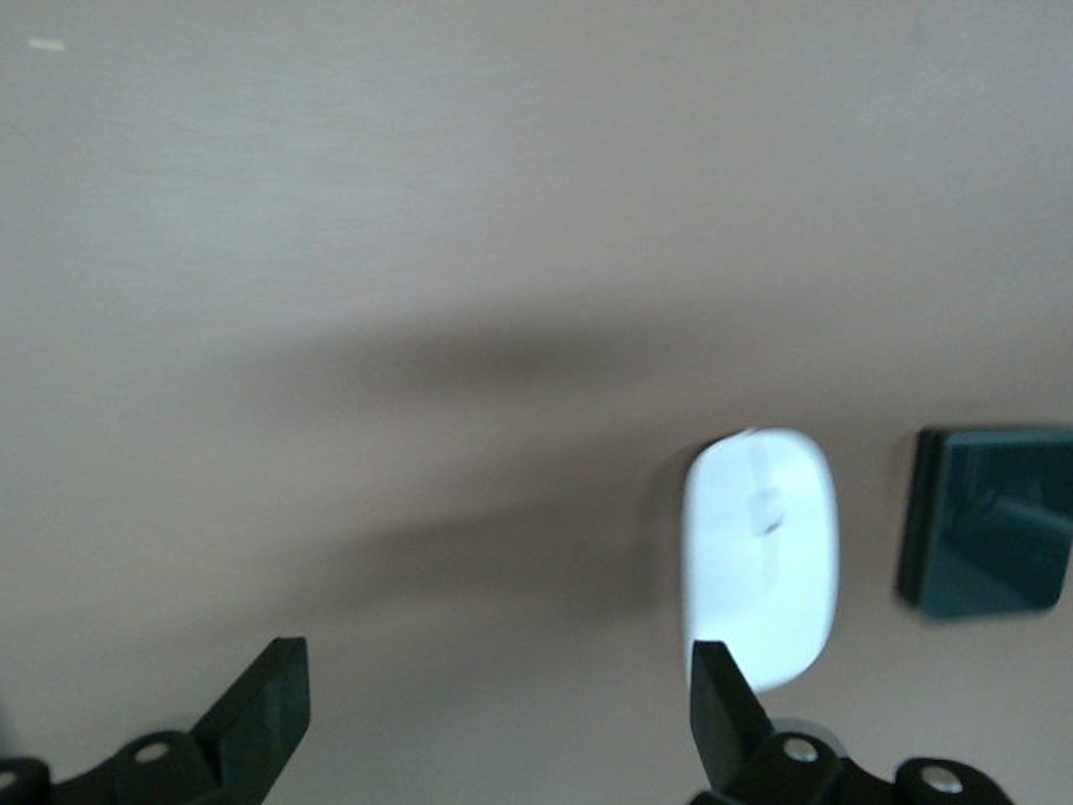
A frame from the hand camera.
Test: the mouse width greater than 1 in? yes
